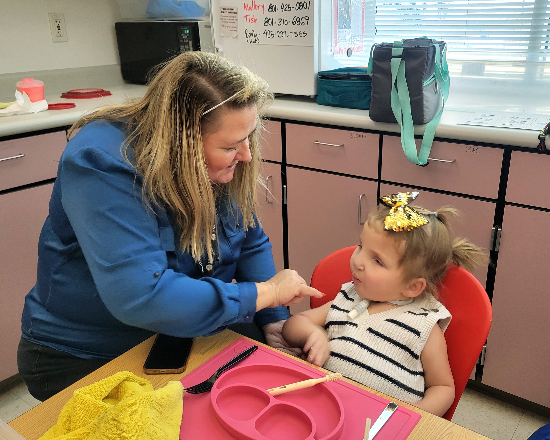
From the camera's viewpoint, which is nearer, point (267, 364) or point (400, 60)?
point (267, 364)

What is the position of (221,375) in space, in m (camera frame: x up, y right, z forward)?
(-0.26, -0.09, 0.82)

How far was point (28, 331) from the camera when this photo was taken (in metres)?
1.14

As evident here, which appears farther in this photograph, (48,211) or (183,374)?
(48,211)

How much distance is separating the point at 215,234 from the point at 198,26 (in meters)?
1.64

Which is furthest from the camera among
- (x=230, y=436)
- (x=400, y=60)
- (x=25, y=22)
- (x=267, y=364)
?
(x=25, y=22)

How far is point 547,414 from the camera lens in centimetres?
177

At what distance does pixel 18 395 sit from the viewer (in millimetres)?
1995

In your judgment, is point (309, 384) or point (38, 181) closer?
point (309, 384)

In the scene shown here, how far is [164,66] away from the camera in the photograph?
105 cm

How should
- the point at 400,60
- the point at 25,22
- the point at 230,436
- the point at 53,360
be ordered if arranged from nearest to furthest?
1. the point at 230,436
2. the point at 53,360
3. the point at 400,60
4. the point at 25,22

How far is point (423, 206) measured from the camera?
1.77m

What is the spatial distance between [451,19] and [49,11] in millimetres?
1959

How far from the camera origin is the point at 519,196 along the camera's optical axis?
61.2 inches

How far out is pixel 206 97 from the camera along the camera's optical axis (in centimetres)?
99

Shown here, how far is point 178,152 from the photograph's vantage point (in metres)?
1.00

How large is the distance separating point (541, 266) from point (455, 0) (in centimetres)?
120

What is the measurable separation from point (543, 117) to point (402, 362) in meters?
1.14

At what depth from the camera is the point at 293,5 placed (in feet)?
6.50

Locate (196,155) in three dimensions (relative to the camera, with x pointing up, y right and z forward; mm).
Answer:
(133, -162, 1012)

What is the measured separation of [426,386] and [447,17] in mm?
1706

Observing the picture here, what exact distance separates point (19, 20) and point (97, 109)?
162 centimetres

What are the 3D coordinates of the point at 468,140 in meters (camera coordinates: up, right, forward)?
(0.26, 0.63, 1.59)
